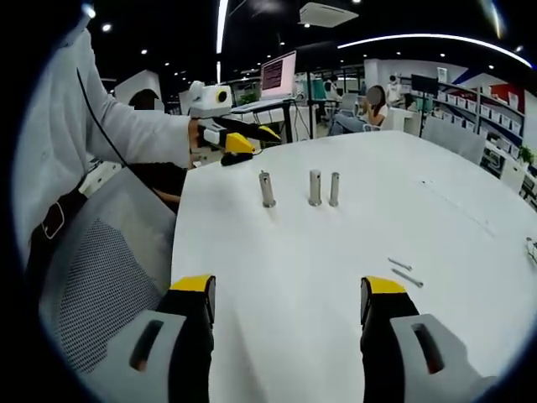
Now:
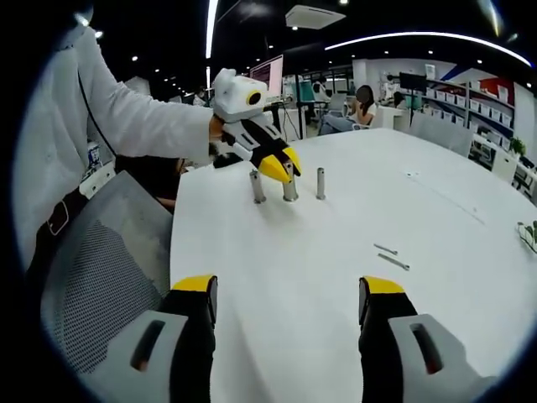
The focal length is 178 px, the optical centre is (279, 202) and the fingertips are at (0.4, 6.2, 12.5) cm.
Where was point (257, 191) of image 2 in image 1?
[266, 194]
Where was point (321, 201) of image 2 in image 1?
[333, 207]
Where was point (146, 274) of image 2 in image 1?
[148, 273]
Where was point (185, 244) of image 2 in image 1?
[188, 244]
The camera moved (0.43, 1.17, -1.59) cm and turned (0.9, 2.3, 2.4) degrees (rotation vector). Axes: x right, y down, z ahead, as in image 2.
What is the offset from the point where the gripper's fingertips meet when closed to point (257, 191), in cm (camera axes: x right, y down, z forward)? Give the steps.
Same point in image 1: (266, 194)
Lens distortion: small
Without the rotation = (266, 194) rotated by (-0.9, -2.3, -2.4) degrees = (259, 197)
Shift in y = 197 - 191 = 6 px, too small to triangulate
Estimated depth: about 34.7 cm
Right of the camera: about -4.5 cm
Down from the camera: about -2.2 cm
Offset = (right, down, depth) - fingertips = (-4.5, -2.2, 34.7) - (0.4, 6.2, 12.5) = (-4.9, -8.4, 22.2) cm
If I closed now, would that point be between the fingertips? no
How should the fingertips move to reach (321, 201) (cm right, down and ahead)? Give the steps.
Same point in image 1: (333, 207)
Lens distortion: small
Without the rotation = (333, 207) rotated by (-0.9, -2.3, -2.4) degrees = (326, 208)
Shift in y = 208 - 201 = 7 px, too small to triangulate
Estimated depth: about 34.2 cm
Right of the camera = (x - centre x) * depth / focal length = (321 - 279) * 34.2 / 178 = 8.1 cm
Down from the camera = (y - centre y) * depth / focal length = (201 - 202) * 34.2 / 178 = -0.2 cm
Offset = (right, down, depth) - fingertips = (8.1, -0.2, 34.2) - (0.4, 6.2, 12.5) = (7.7, -6.4, 21.7) cm
If I closed now, would that point be between the fingertips? no
